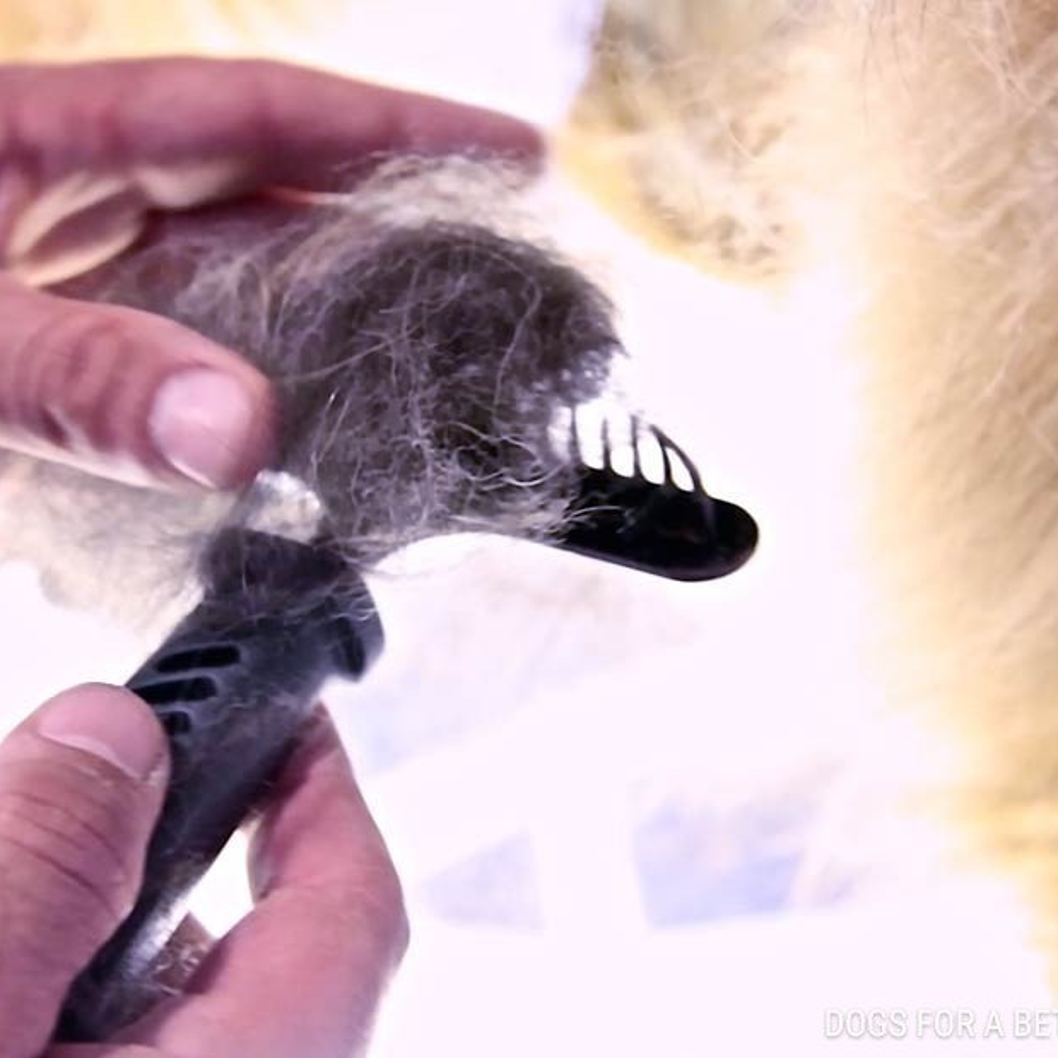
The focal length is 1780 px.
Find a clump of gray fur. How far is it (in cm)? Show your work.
Position in the image: (358, 382)
Opposite edges: (2, 540), (583, 276)
Size in the image = √((583 - 2)² + (540 - 276)²) = 638 px
True size ≈ 11.0 cm
Depth = focal length × true size / size in the image = 1780 × 11.0 / 638 = 30.7 cm
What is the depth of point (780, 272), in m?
0.32
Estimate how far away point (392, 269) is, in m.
0.31
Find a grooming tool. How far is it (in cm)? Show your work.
Position in the image: (322, 640)
Opposite edges: (57, 1034), (665, 436)
Size in the image = √((665 - 57)² + (1034 - 436)²) = 853 px
True size ≈ 14.5 cm
Depth = focal length × true size / size in the image = 1780 × 14.5 / 853 = 30.3 cm
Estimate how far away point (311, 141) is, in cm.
33.1
